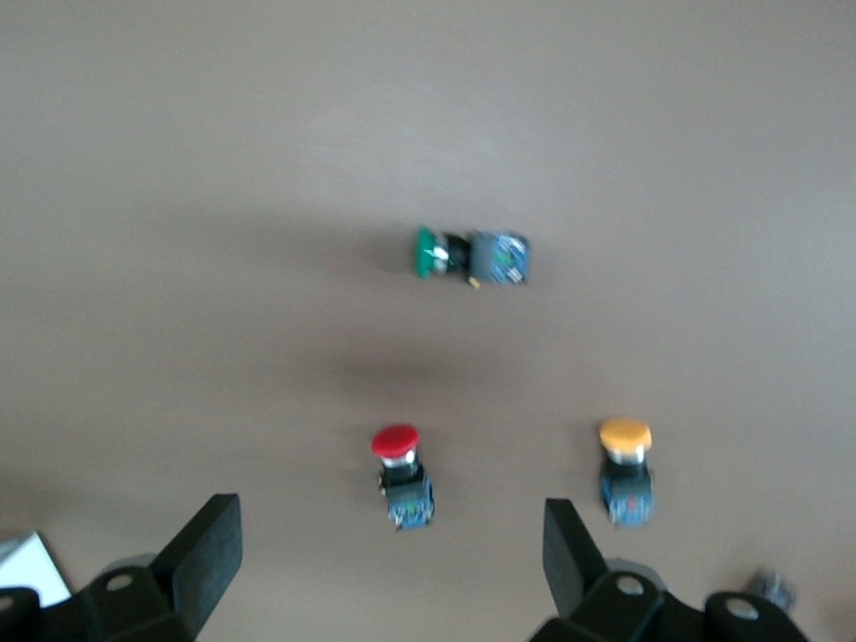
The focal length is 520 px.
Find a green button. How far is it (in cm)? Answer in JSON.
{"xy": [468, 254], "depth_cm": 37.0}
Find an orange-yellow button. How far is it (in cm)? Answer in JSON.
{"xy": [626, 468], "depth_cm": 41.6}
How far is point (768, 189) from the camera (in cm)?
38.7
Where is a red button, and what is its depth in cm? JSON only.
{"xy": [401, 471], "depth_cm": 40.6}
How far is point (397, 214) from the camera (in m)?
0.386
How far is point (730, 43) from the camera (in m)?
0.363
